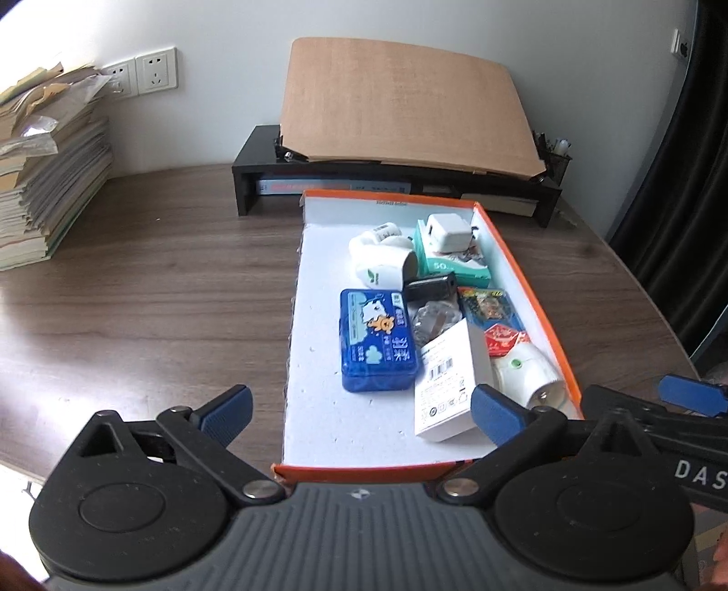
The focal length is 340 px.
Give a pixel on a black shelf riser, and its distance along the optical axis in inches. (255, 167), 15 in
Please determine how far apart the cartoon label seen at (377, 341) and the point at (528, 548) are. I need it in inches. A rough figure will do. Roughly 9 in.
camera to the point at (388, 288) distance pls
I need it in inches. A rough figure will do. Roughly 13 in.
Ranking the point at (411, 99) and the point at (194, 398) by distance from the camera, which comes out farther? The point at (411, 99).
